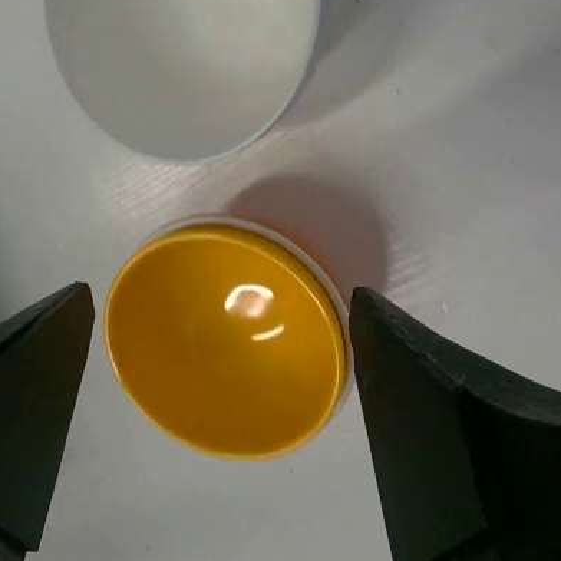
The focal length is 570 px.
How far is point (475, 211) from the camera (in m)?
0.254
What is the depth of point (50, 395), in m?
0.119
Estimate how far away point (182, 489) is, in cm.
37.6
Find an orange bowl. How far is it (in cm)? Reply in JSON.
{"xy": [227, 363], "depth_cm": 29.0}
